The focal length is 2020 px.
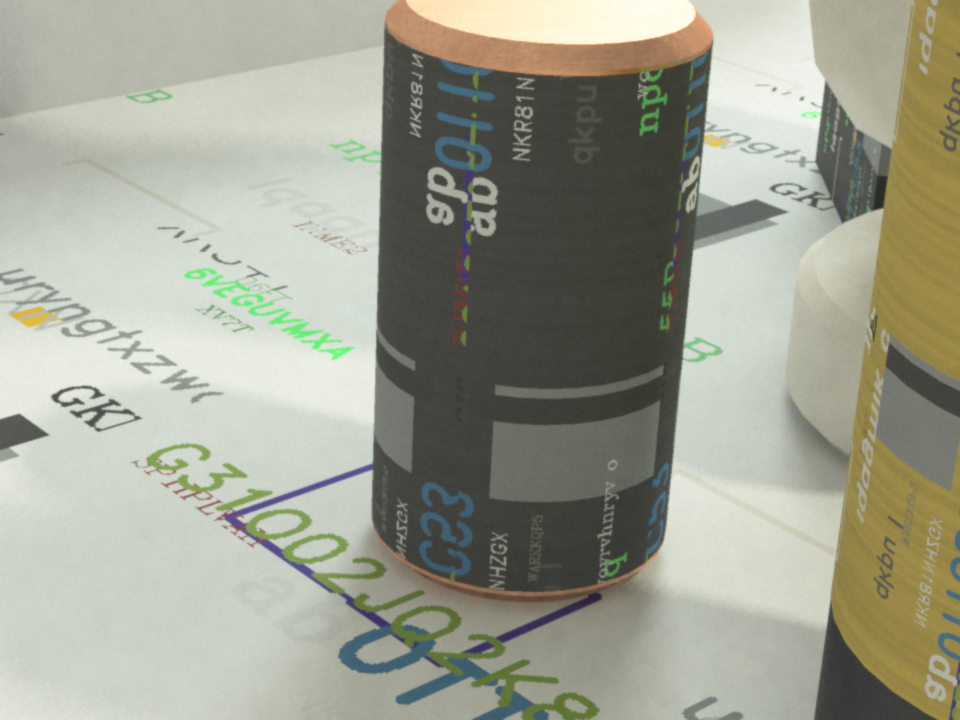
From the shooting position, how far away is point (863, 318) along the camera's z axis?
19.20 inches

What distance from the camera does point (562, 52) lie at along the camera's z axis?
0.38m

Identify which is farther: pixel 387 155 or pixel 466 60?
pixel 387 155

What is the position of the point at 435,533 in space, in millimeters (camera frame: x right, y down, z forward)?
(-9, 36, 425)

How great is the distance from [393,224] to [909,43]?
129 millimetres

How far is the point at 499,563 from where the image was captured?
1.384 feet

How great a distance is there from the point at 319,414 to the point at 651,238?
136 mm

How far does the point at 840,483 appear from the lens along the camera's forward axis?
486 mm

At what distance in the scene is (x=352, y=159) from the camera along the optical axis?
683 mm

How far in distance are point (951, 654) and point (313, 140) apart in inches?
16.48

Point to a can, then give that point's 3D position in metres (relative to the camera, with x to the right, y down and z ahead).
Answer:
(533, 286), at (0.010, -0.014, 0.395)

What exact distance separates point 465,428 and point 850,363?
0.386 feet

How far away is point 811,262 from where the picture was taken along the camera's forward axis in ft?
1.71

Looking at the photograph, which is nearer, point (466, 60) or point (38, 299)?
point (466, 60)

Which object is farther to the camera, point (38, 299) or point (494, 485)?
point (38, 299)

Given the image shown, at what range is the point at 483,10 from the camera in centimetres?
39.8

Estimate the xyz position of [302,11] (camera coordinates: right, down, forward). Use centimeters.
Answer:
(-6.8, -13.4, 77.6)

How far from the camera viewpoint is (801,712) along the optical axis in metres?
0.40
